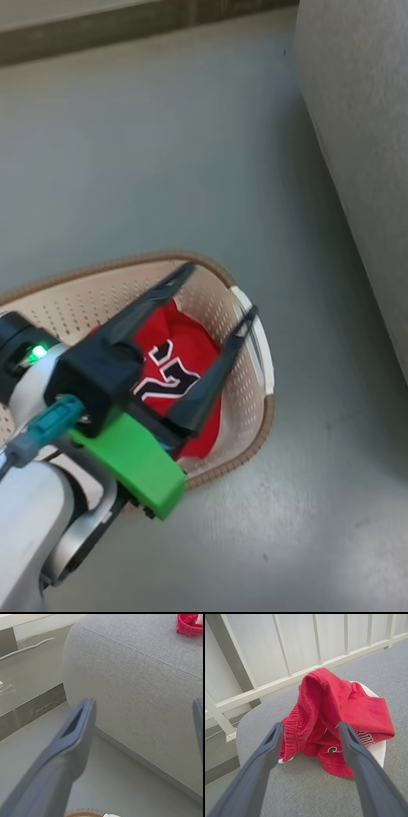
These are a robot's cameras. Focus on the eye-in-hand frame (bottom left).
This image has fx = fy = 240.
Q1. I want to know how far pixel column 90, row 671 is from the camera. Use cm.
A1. about 46.9 centimeters

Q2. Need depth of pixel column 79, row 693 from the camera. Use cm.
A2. about 53.1 centimeters

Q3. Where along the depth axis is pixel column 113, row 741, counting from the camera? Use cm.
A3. about 57.4 centimeters

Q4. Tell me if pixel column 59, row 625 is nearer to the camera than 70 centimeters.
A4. no

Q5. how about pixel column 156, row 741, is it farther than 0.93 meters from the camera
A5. no

